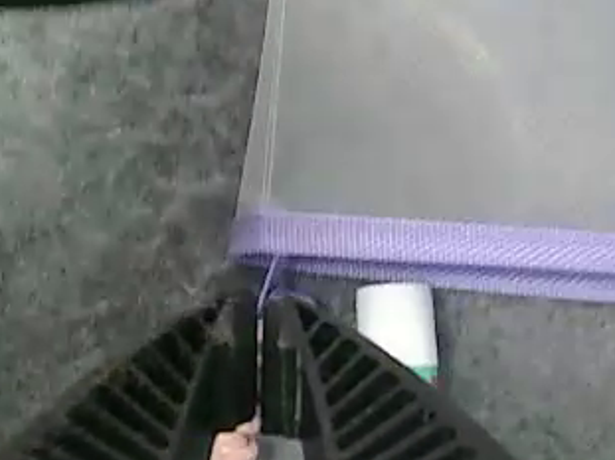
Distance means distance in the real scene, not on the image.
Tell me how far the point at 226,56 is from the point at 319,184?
0.046 meters

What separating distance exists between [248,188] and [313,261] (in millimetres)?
33

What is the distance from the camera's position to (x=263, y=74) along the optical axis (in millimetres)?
253

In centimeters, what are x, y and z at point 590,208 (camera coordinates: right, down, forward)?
(8.0, -0.6, 25.1)

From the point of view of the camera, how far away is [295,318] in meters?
0.124

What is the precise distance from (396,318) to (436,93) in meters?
0.071

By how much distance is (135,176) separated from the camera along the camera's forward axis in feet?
0.799

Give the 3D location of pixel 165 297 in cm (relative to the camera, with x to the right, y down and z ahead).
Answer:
(-3.7, 1.8, 23.8)

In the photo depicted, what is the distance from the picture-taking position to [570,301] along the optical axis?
24.6 cm

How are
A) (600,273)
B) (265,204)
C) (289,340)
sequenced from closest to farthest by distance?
(289,340) < (600,273) < (265,204)

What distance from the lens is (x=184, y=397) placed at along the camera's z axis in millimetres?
109

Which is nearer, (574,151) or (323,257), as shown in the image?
(323,257)

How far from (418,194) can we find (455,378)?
0.051 meters

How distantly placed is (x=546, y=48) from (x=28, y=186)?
154 millimetres

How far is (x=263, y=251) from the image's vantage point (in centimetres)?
22.4

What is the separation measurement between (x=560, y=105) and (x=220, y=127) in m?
0.099

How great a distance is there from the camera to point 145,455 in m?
0.097

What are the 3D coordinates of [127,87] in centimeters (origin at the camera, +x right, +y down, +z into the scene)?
(-5.0, -4.0, 24.8)

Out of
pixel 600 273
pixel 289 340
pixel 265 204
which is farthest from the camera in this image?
pixel 265 204

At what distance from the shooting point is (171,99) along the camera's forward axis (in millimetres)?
249

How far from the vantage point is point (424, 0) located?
0.262 meters

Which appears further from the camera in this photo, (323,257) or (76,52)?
(76,52)

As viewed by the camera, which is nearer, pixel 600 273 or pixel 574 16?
pixel 600 273
